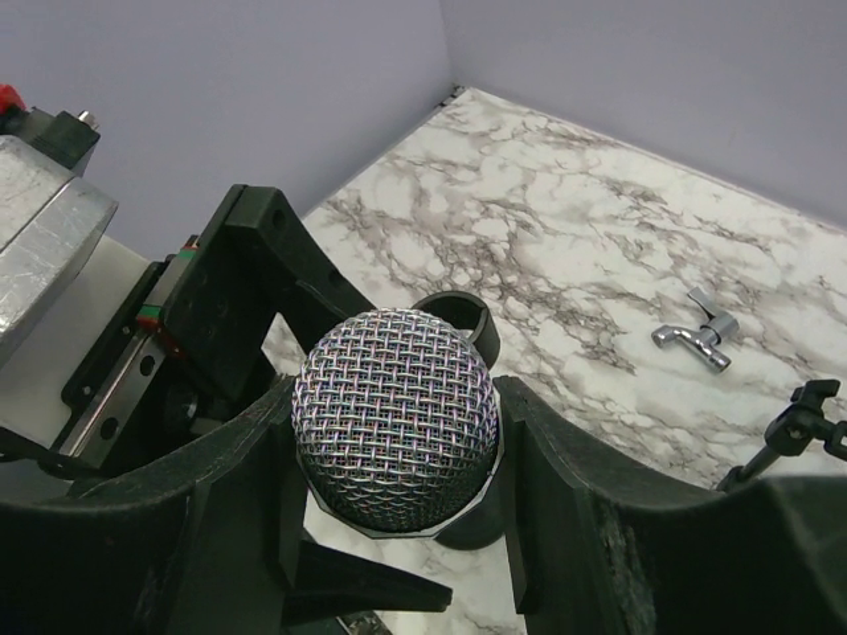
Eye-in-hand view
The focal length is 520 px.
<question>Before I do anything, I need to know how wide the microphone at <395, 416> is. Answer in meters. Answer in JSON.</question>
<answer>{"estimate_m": 0.045}</answer>
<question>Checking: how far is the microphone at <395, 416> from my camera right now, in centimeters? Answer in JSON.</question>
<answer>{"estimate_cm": 10.4}</answer>
